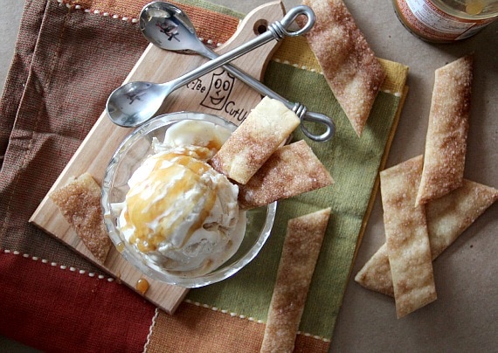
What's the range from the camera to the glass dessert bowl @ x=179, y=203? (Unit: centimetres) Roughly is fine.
44
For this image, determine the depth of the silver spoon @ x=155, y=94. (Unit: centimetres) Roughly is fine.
51
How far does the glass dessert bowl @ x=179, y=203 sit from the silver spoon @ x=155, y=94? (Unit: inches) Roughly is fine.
4
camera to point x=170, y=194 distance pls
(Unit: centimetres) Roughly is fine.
44
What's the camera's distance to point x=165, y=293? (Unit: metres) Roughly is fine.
0.52
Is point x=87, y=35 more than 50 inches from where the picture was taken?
no
